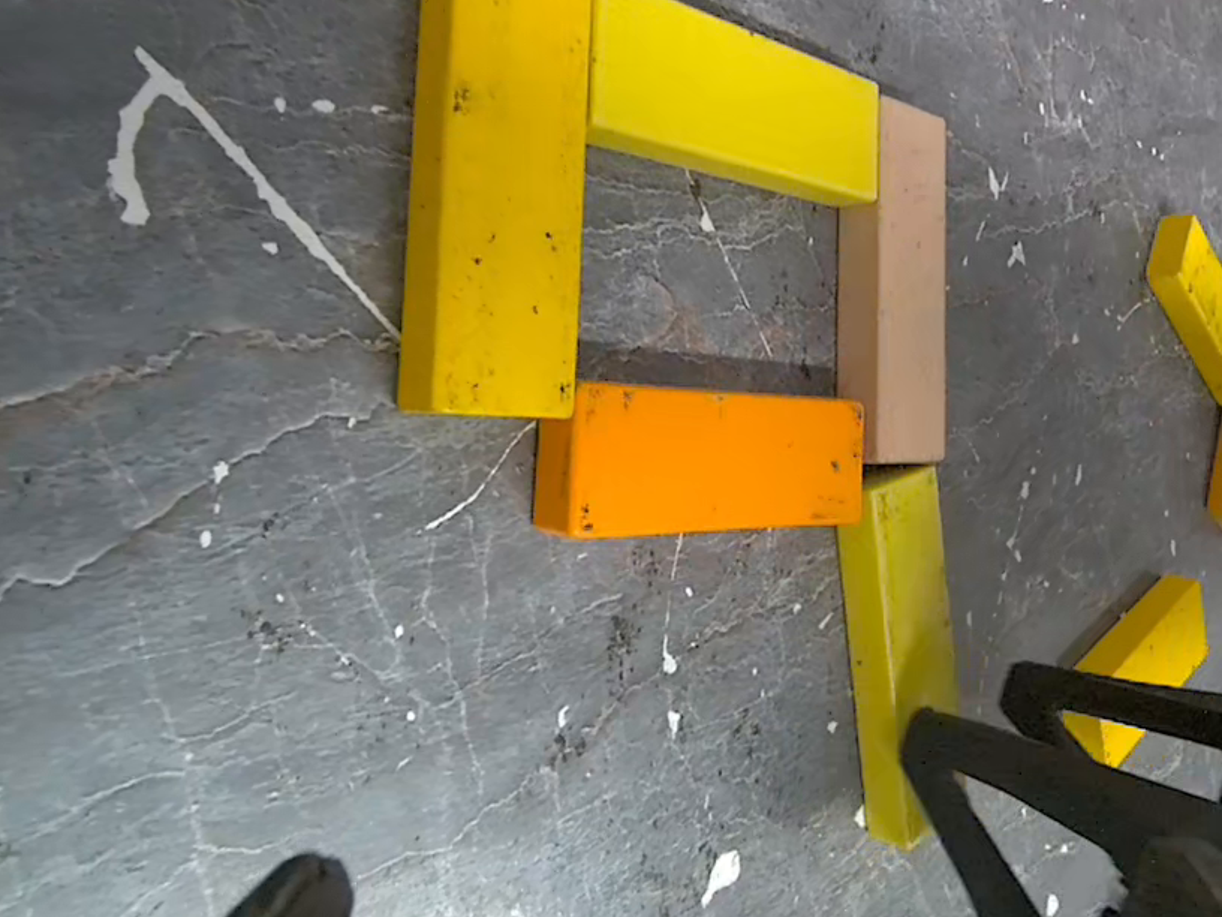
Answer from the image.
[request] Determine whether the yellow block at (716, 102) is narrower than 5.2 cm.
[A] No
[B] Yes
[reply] B
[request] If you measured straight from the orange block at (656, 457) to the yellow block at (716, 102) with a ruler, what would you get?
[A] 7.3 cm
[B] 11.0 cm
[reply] A
